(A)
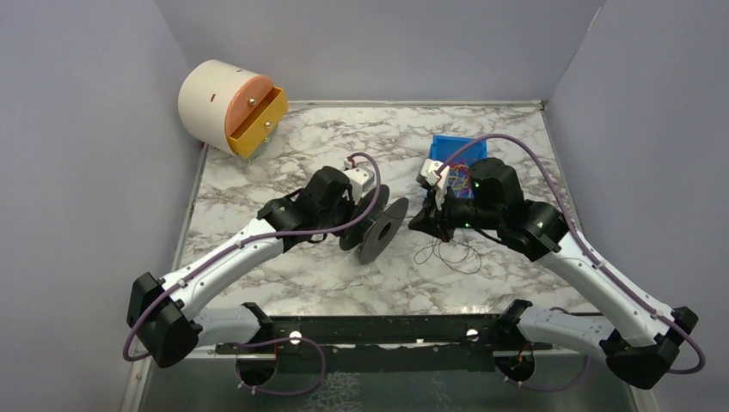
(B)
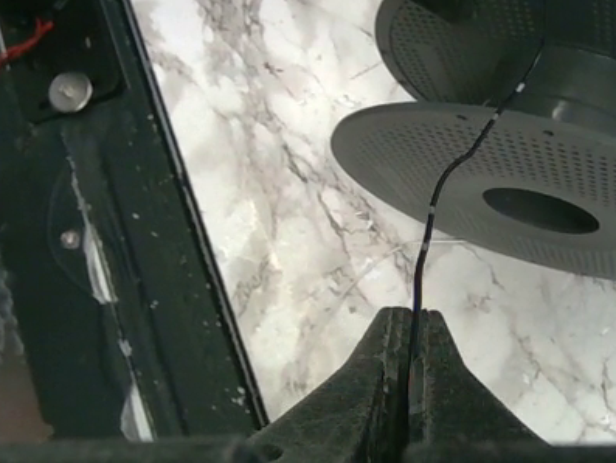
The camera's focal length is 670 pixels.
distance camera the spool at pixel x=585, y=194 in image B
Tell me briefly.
Estimated at 9.6 inches.
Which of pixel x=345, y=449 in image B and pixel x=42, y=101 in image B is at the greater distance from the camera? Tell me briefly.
Pixel x=42, y=101 in image B is further away.
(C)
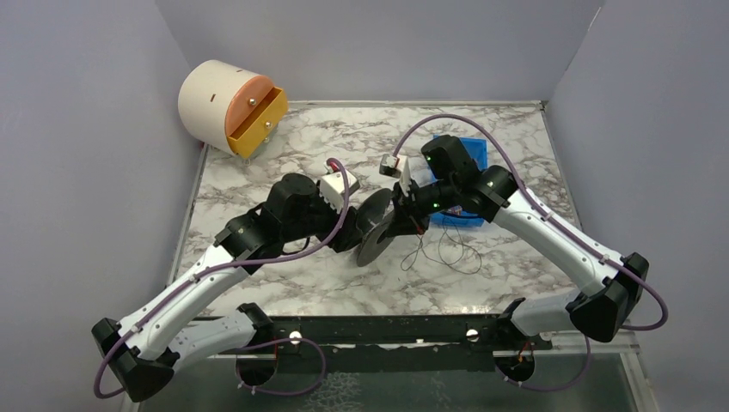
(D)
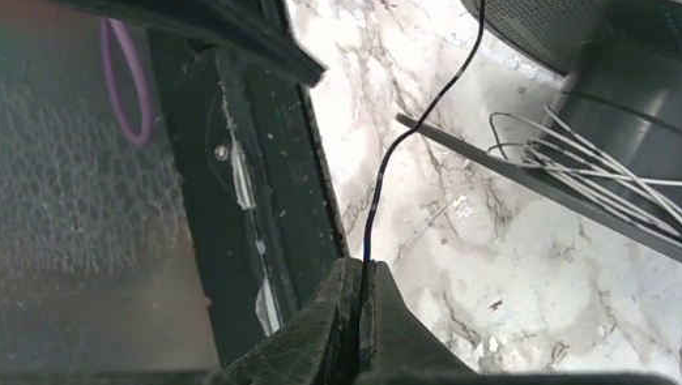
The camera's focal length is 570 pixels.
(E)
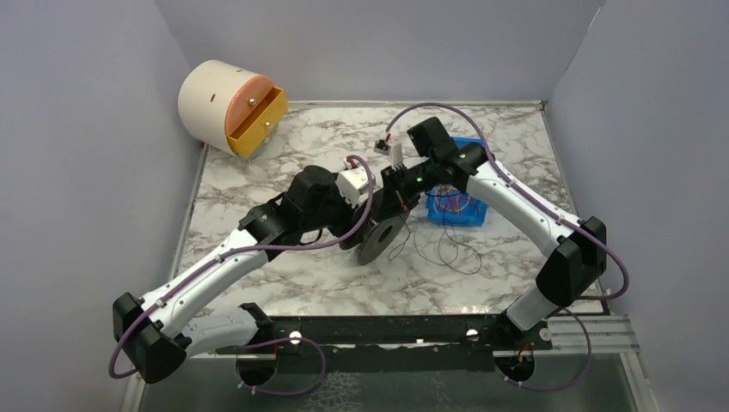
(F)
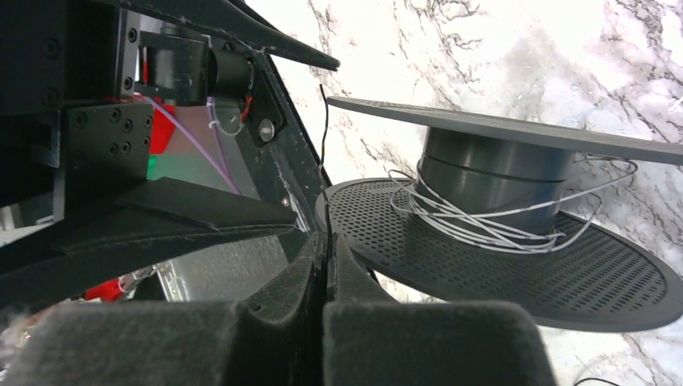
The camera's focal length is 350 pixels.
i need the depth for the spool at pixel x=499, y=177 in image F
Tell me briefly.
6.8 inches or so.
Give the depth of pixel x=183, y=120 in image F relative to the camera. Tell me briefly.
It's 24.6 inches away.
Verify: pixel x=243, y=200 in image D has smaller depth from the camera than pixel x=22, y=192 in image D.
Yes.
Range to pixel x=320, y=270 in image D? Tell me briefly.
I'd estimate 16.4 inches.
